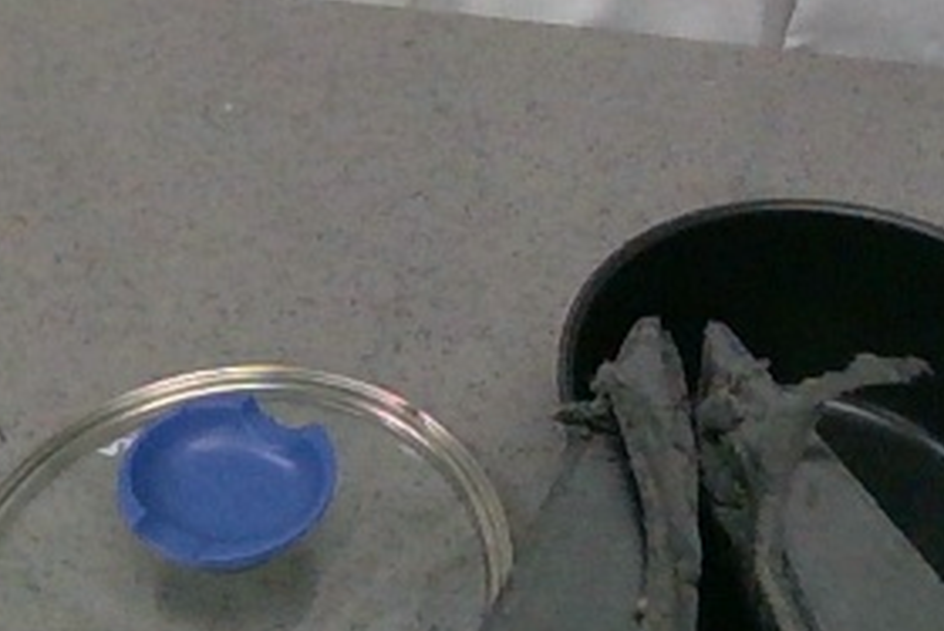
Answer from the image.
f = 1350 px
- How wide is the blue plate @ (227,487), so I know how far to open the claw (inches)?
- About 2.4 inches across.
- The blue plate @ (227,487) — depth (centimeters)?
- I'd estimate 38.1 centimeters.
